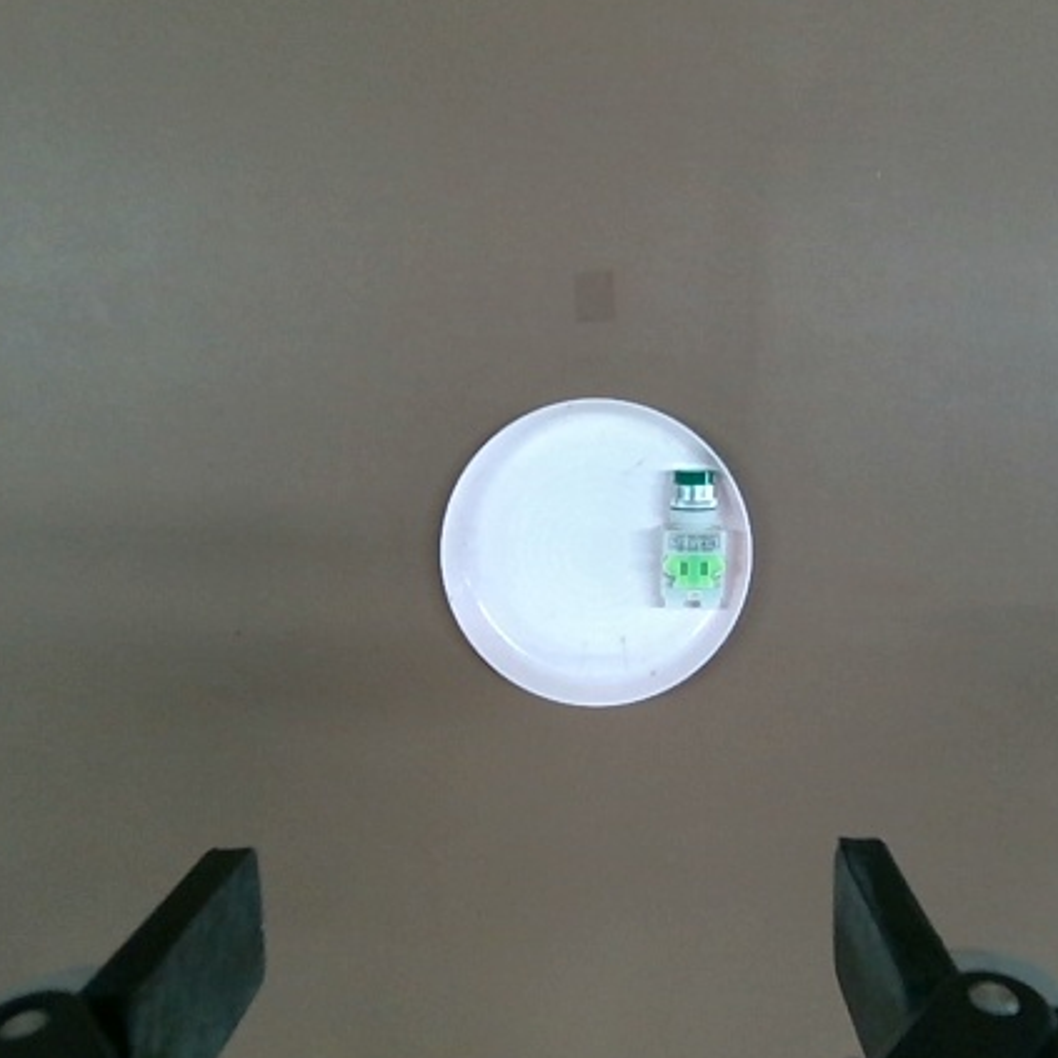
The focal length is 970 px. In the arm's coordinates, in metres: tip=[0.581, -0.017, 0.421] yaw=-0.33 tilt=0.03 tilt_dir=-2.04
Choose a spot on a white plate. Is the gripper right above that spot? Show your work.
White plate: at (561, 503)
Going straight down, the gripper lands at: (602, 519)
Error right in the image ≈ -0.024 m
Error up in the image ≈ 0.010 m
Image right, in the arm's axes = (cos(yaw), sin(yaw)) = (cos(-0.33), sin(-0.33)) = (0.946, -0.324)
Image up, in the arm's axes = (-sin(yaw), cos(yaw)) = (0.324, 0.946)
Move = error right · image right + error up · image up = -0.024 · (0.946, -0.324) + 0.010 · (0.324, 0.946) = (-0.019, 0.017) m
Target = tip + move = (0.581, -0.017) + (-0.019, 0.017) = (0.562, 0.000) m
Length of the move = √((-0.019)² + 0.017²) = 0.025 m
Lined up (within 0.02 m)? 0.025 ≥ 0.02, so no
